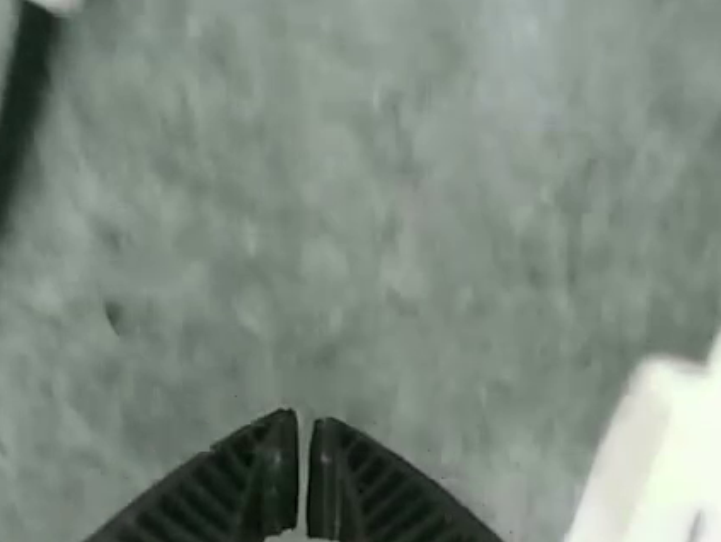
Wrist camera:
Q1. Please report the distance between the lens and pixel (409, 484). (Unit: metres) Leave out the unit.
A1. 0.110

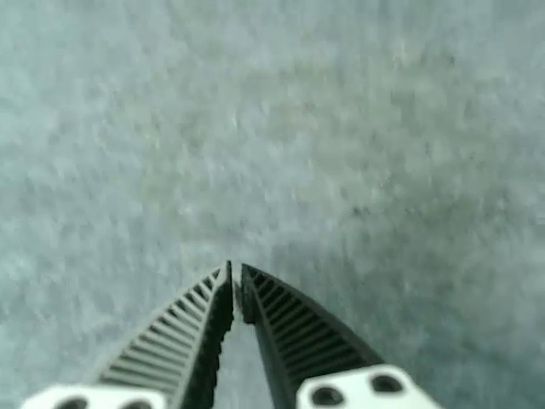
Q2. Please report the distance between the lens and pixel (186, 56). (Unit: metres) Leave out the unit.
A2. 0.200

